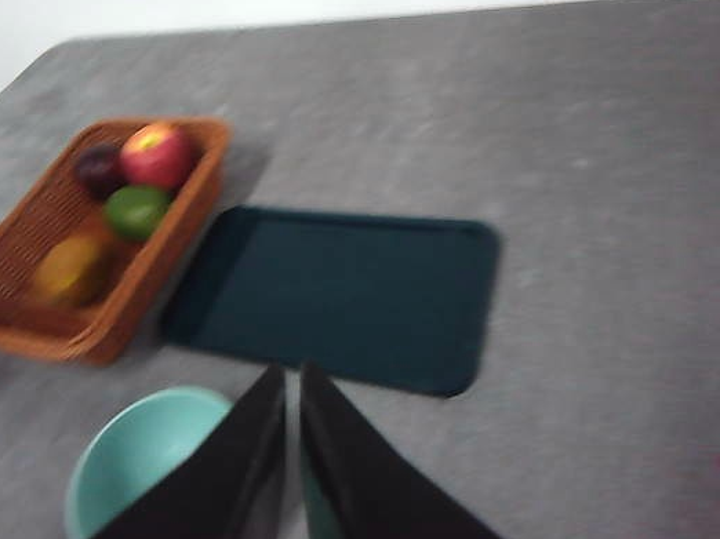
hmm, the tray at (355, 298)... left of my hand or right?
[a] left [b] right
[b] right

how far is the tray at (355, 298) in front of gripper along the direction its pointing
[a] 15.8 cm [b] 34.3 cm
[b] 34.3 cm

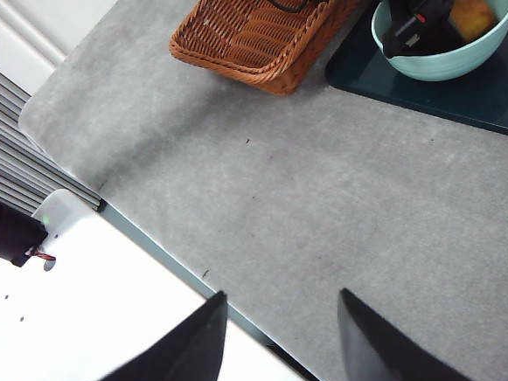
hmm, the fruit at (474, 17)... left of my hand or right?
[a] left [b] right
[b] right

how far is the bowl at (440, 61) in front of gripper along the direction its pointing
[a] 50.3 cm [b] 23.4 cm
[b] 23.4 cm

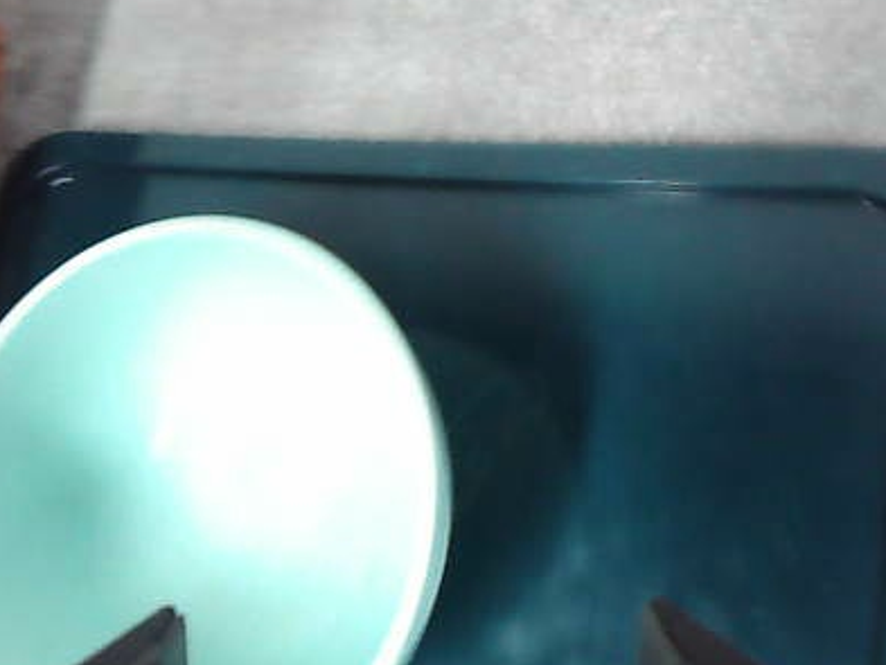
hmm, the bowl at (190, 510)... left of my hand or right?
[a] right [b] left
[b] left

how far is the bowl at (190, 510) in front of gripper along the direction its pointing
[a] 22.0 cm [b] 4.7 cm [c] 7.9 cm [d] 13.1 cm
[d] 13.1 cm

